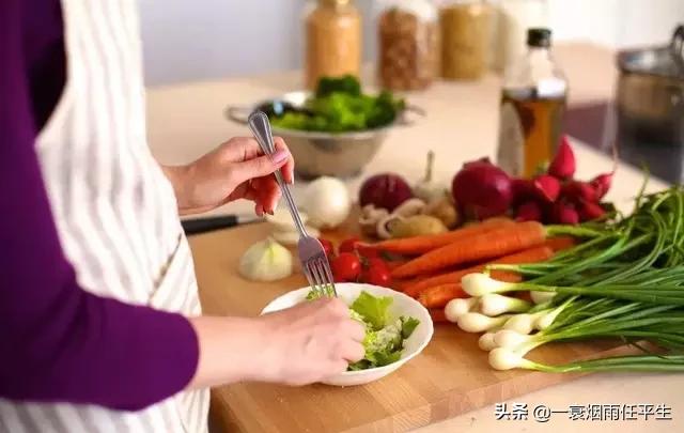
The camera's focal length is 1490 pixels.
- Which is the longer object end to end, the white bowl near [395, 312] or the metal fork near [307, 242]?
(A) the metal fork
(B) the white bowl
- (A) the metal fork
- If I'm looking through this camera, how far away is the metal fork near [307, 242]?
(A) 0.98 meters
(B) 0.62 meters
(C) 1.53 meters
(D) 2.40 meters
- (C) 1.53 meters
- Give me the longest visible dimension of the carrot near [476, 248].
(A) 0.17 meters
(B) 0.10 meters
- (A) 0.17 meters
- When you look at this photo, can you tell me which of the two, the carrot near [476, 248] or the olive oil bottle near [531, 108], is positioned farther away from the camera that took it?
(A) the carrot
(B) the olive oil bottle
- (B) the olive oil bottle
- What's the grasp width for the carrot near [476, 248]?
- 0.03 meters
